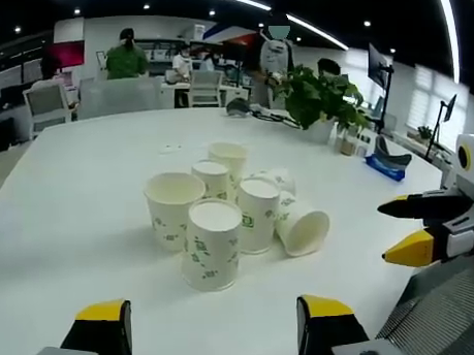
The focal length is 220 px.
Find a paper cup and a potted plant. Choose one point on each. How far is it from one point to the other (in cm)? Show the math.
Paper cup: pixel (170, 192), depth ≈ 26.2 cm
Potted plant: pixel (320, 101), depth ≈ 69.0 cm
Difference in the image plane ≈ 58.5 cm
Depth difference = 69.0 − 26.2 = 42.8 cm
Distance = √(difference in the image plane² + depth difference²) = √(58.5² + 42.8²) = 72.5 cm
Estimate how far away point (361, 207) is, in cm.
40.9
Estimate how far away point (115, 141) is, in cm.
62.3
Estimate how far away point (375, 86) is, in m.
3.353
